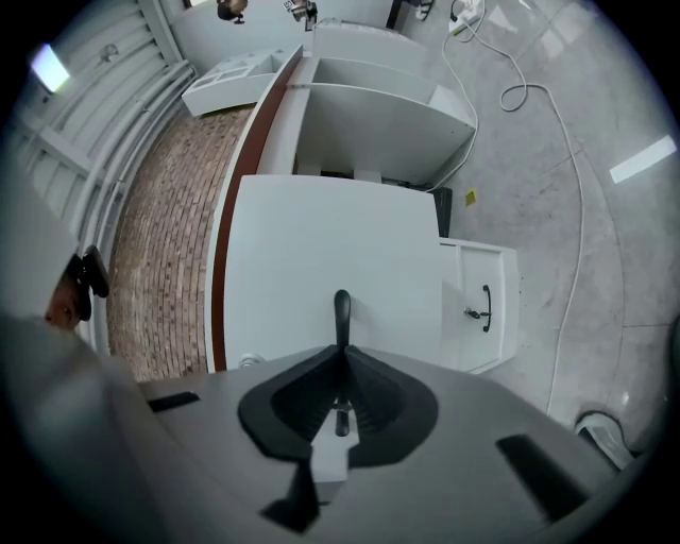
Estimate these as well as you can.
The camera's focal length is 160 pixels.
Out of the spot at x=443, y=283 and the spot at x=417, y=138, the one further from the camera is the spot at x=417, y=138.
